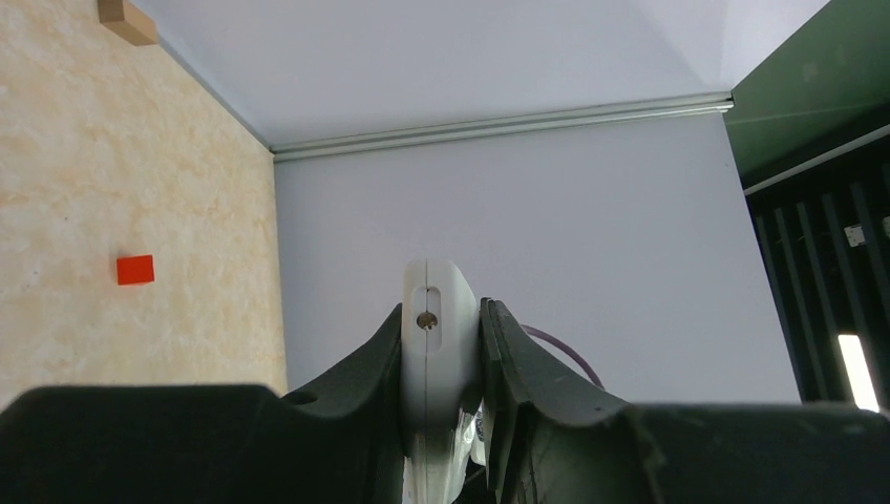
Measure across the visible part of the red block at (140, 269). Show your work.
Actual size ≈ 3.4 cm
Edges: (118, 271), (153, 268)
Size in pixels = √((153 − 118)² + (271 − 268)²) = 35 px
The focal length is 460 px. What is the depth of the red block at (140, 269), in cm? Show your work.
Depth = focal length × actual size ÷ size in pixels = 460 × 3.4 ÷ 35 = 44.7 cm
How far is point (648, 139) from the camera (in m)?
0.927
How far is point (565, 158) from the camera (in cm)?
92.6
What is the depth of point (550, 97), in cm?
86.3
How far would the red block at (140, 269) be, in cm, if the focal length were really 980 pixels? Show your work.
Depth = focal length × actual size ÷ size in pixels = 980 × 3.4 ÷ 35 = 95.2 cm
